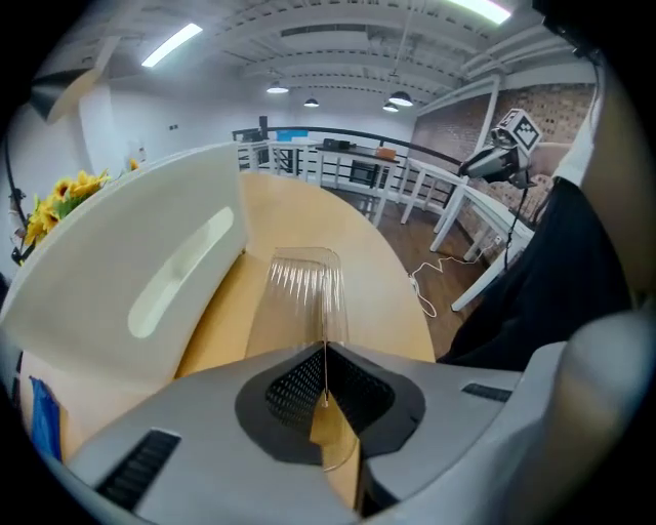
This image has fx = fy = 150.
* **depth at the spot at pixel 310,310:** 15cm
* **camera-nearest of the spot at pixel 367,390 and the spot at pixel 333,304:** the spot at pixel 367,390
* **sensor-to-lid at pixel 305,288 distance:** 18cm
